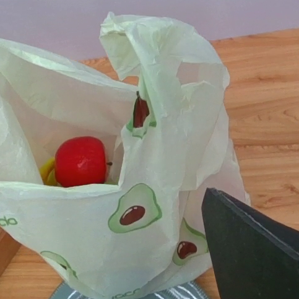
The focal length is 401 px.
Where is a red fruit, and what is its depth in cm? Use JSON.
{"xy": [81, 161], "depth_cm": 51.2}
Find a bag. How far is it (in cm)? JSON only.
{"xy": [72, 223], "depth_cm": 33.3}
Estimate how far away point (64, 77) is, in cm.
39.1
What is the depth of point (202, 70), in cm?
25.6
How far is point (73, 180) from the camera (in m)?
0.508
